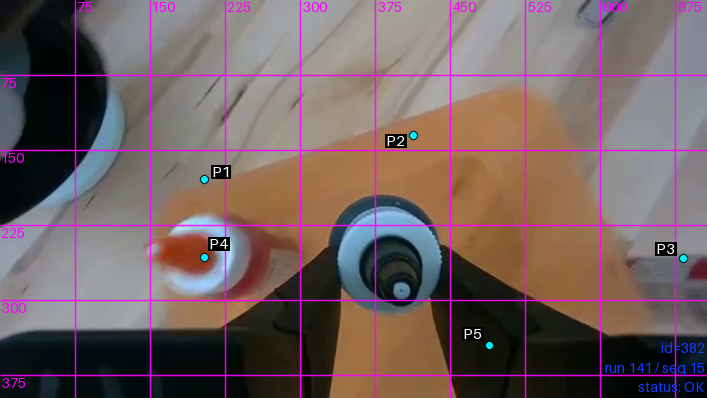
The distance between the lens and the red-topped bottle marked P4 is 0.119 m.
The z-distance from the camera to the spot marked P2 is 0.233 m.
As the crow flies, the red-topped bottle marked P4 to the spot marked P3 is 0.204 m.
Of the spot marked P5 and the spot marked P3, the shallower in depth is the spot marked P5.
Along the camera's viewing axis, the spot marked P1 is 0.236 m out.
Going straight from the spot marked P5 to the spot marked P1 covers 0.215 m.
